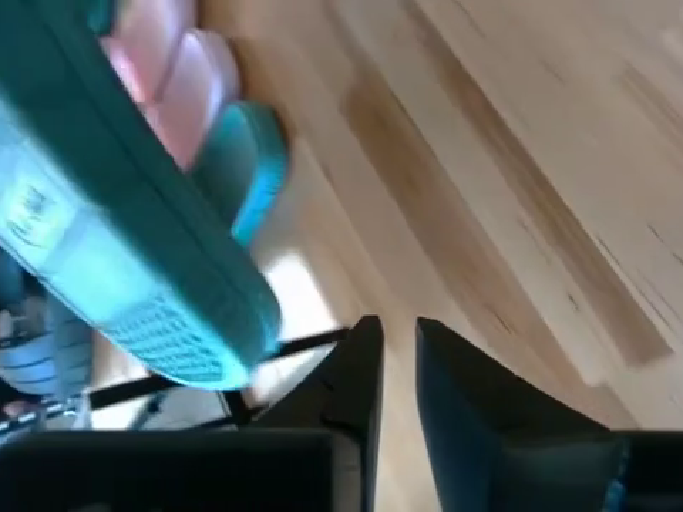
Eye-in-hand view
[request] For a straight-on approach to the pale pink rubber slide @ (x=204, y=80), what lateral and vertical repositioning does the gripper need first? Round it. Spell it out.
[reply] fifteen centimetres to the left, seven centimetres up
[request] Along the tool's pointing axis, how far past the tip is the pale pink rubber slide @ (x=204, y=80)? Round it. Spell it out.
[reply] thirty-three centimetres
